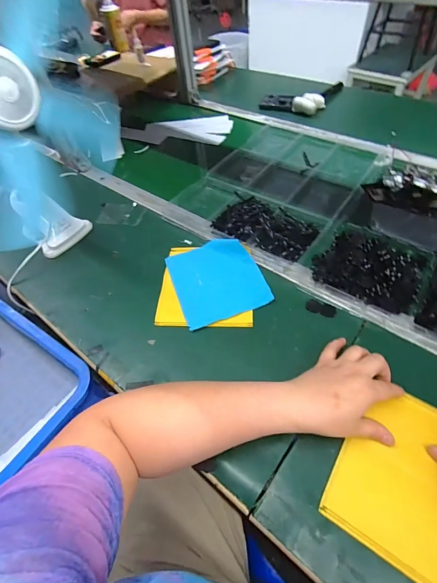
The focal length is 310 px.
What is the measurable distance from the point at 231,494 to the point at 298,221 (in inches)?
17.83

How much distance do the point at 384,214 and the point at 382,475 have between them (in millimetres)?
442

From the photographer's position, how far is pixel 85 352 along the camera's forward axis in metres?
0.46

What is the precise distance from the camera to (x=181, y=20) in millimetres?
846

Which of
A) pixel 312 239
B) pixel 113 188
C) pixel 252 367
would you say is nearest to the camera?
pixel 252 367

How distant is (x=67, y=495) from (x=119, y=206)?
578mm

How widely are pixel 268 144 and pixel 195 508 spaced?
0.80 m

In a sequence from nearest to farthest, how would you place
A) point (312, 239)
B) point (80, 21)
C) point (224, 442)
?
point (224, 442)
point (312, 239)
point (80, 21)

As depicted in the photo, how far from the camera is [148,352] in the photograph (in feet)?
1.49

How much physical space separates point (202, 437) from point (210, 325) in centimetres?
17.8

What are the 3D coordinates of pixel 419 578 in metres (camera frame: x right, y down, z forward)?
(0.184, 0.264, 0.281)

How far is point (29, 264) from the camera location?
0.58 meters

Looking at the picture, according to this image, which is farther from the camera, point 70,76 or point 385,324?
point 70,76

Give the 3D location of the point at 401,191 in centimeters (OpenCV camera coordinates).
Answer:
(35.5, -19.3, 59.4)

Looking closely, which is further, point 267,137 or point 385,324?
point 267,137

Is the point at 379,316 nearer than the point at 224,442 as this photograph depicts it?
No

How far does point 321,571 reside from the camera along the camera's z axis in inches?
11.58

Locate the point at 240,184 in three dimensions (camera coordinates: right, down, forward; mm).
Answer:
(49, -236, 674)

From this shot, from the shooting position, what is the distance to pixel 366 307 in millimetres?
457

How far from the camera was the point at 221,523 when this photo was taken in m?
0.48

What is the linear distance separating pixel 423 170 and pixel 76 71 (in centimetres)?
96.2

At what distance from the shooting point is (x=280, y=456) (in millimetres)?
355

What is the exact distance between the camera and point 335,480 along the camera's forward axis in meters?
0.34
